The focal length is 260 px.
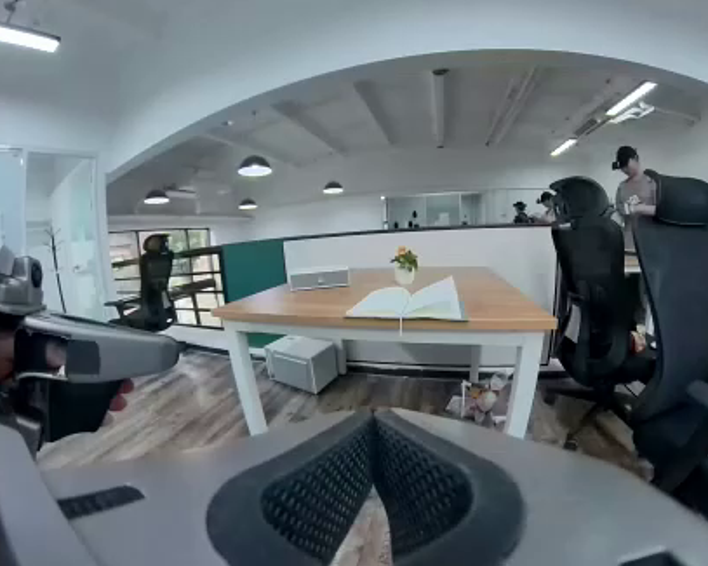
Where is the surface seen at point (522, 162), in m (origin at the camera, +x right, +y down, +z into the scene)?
(3.823, -2.757, 4.971)

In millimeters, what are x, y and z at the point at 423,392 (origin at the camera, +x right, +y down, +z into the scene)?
(434, 698, 1554)

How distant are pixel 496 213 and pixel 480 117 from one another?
84.40 inches

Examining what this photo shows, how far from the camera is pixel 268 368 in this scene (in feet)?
5.93

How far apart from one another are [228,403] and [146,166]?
5.54 metres

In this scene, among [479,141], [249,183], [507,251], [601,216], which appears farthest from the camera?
[249,183]

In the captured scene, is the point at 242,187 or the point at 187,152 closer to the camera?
the point at 187,152

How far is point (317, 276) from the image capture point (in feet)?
3.55

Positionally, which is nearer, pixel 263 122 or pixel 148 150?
pixel 148 150

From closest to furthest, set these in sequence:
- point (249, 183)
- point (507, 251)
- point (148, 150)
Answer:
point (507, 251) < point (148, 150) < point (249, 183)

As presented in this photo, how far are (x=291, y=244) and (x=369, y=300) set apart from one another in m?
1.23

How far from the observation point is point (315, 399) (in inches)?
62.31

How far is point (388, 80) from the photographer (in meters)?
3.55

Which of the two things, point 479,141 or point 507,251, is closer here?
point 507,251

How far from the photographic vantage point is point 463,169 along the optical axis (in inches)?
215.14

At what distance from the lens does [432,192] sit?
5786 millimetres

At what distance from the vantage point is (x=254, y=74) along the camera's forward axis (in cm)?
175.6

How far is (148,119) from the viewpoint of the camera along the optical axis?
2.24 m

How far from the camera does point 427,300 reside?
2.455 ft

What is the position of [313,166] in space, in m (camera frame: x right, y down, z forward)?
(-1.062, -3.015, 6.429)

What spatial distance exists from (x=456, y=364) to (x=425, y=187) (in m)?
5.12

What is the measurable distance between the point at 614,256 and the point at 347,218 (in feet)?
20.05

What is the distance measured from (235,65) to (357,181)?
15.154 feet
